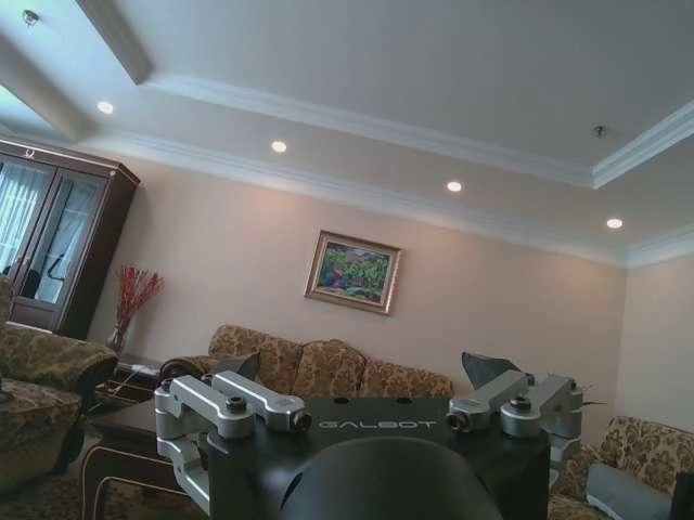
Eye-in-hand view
[request] Work out how far the surface at column 46, row 252 is from the camera's viewpoint. Use centimetres. Round it.
[reply] 350 cm
[request] how far the surface at column 669, row 450 from the surface at column 99, row 172
Use centimetres. Round it.
[reply] 438 cm
[request] For this image, determine the depth of the surface at column 669, row 450. Use centimetres. Round it.
[reply] 222 cm
[request] How far from the camera would you say the surface at column 23, row 362 is in centimetres? Round it.
[reply] 223 cm
[request] Determine whether the surface at column 51, row 363 is located at a distance greater than 360 cm from the camera. Yes or no?
[reply] No
[request] Estimate how far from the lens the surface at column 426, row 250 is. Use centimetres. Round it.
[reply] 400 cm
[request] What is the depth value of the surface at column 180, row 293 in centimetres? Round it.
[reply] 383 cm
[request] Where along the depth axis is the surface at column 99, row 172, counting from the camera in centimetres? Round it.
[reply] 356 cm
